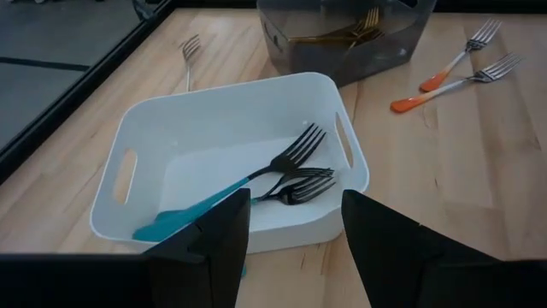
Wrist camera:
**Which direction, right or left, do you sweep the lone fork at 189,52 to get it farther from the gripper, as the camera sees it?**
Left.

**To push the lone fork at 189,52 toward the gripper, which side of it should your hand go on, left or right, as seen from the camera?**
Left.

